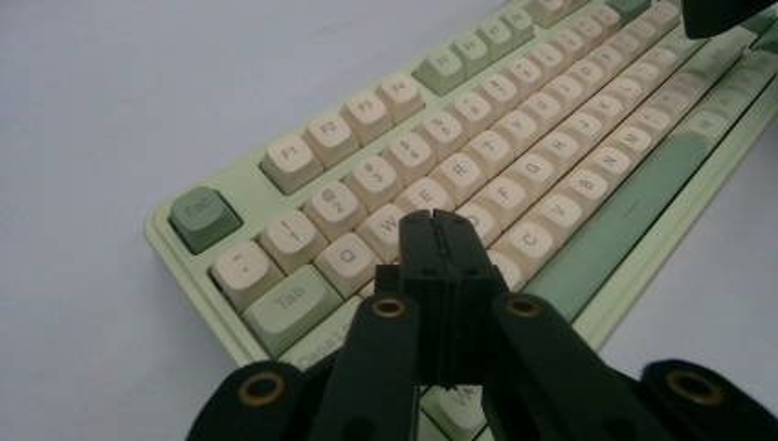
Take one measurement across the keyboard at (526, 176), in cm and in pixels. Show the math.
Actual span ≈ 24.3 cm
Endpoints: (158, 204), (738, 160)
Span in pixels = √((738 - 158)² + (204 - 160)²) = 582 px
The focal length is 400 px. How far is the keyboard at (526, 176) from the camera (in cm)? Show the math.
Depth = focal length × actual span / span in pixels = 400 × 24.3 / 582 = 16.7 cm
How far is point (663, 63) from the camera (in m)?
0.200
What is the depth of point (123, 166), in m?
0.193
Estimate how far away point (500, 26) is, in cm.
19.9
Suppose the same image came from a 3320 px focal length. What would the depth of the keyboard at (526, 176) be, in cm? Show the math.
Depth = focal length × actual span / span in pixels = 3320 × 24.3 / 582 = 138.6 cm
